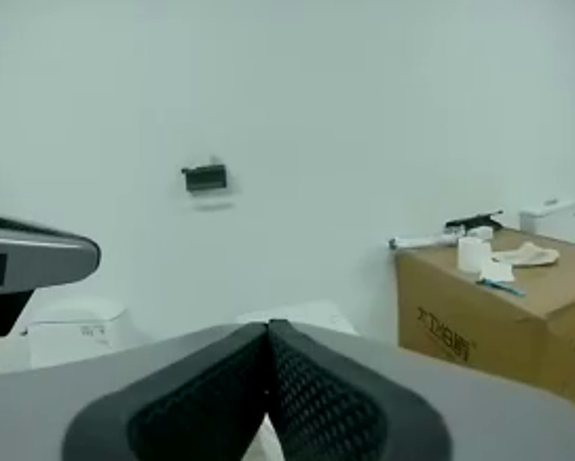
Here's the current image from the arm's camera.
<question>From the camera's viewpoint, is the point at <163, 130> closer in than the cardboard box at pixel <523, 309>?
a. No
b. Yes</question>
<answer>a</answer>
<question>Judge whether the point at <487, 189> lies more than 300 cm away from the camera.
a. Yes
b. No</question>
<answer>b</answer>
<question>How far is the point at <113, 381> away from the cardboard box at pixel <523, 309>?
a. 205 cm
b. 95 cm</question>
<answer>b</answer>
